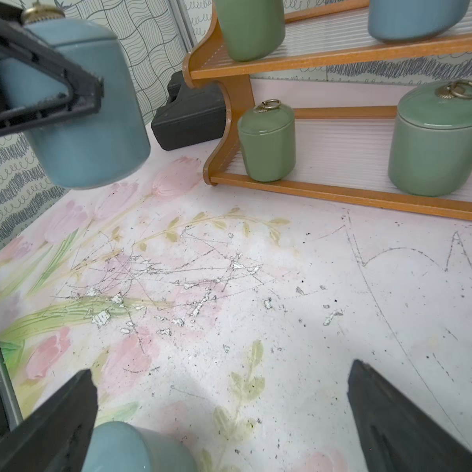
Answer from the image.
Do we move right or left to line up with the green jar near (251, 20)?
Right.
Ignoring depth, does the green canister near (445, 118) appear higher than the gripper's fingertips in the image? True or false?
True.
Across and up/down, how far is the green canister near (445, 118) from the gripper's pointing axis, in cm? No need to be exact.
Right by 20cm, up by 7cm.
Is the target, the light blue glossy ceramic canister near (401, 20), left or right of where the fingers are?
Right.
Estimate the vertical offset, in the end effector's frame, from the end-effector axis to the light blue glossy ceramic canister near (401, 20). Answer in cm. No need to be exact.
Up by 14cm.
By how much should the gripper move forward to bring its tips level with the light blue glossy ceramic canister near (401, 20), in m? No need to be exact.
0.21m.
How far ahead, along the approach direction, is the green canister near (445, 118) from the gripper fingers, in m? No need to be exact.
0.20m.
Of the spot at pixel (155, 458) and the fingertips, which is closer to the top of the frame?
The fingertips.
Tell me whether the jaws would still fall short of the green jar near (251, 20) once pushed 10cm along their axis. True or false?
True.
